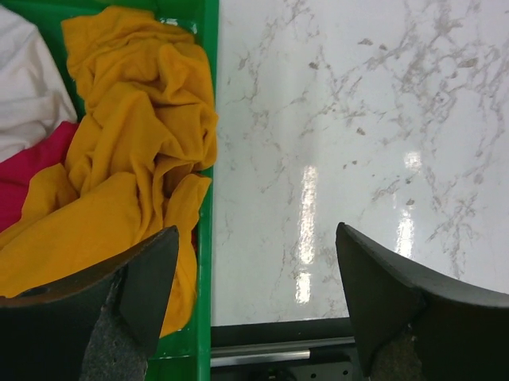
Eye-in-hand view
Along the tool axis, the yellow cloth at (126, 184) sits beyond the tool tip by 6 centimeters.
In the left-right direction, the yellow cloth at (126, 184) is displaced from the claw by 9 centimeters to the left.
